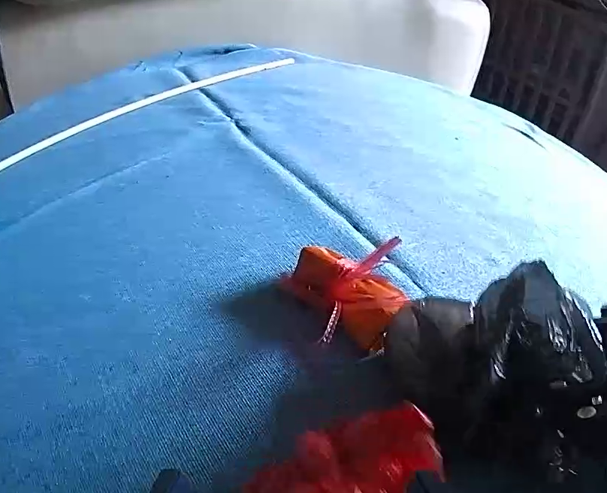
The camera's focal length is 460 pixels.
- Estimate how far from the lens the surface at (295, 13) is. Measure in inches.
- 28 inches
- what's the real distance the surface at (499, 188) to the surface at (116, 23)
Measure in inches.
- 22 inches
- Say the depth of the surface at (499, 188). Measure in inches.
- 17 inches
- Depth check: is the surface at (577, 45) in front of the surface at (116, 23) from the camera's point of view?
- no
